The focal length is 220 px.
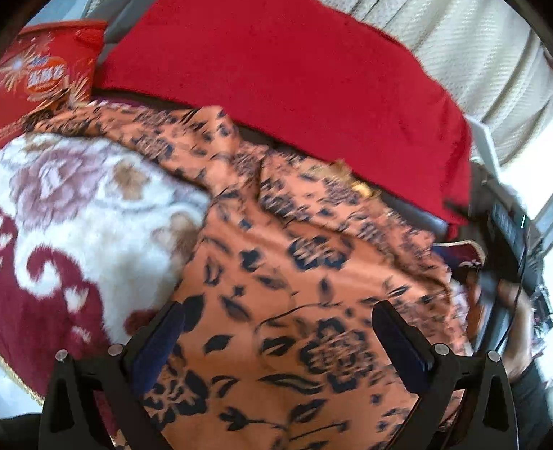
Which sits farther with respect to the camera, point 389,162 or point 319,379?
point 389,162

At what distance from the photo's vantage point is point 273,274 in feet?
0.677

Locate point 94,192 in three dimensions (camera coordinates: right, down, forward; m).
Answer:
(-0.177, -0.035, 0.161)

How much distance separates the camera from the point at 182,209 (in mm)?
216

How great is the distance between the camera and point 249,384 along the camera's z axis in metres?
0.130

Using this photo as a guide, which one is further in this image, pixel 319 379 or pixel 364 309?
pixel 364 309

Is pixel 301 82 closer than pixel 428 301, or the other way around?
pixel 428 301

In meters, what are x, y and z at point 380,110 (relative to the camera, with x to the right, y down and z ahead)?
(0.276, -0.309, 0.489)

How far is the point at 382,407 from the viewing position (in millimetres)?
133

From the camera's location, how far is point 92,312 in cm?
10.8

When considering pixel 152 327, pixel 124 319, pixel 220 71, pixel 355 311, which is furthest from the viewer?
pixel 220 71

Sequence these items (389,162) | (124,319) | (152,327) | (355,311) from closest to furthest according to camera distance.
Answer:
(152,327), (124,319), (355,311), (389,162)

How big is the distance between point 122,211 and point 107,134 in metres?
0.139

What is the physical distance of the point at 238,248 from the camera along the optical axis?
0.210 meters

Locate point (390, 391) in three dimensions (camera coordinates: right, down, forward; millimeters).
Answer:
(110, 156, 146)

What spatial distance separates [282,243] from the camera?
22.6 cm

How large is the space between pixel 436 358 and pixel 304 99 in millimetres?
524

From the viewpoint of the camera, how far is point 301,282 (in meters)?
0.210

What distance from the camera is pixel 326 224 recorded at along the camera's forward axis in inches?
10.91

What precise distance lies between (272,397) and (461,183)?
0.862 meters

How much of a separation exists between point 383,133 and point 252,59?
14.82 inches

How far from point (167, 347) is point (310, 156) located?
1.555ft

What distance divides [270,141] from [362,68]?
34.3 centimetres
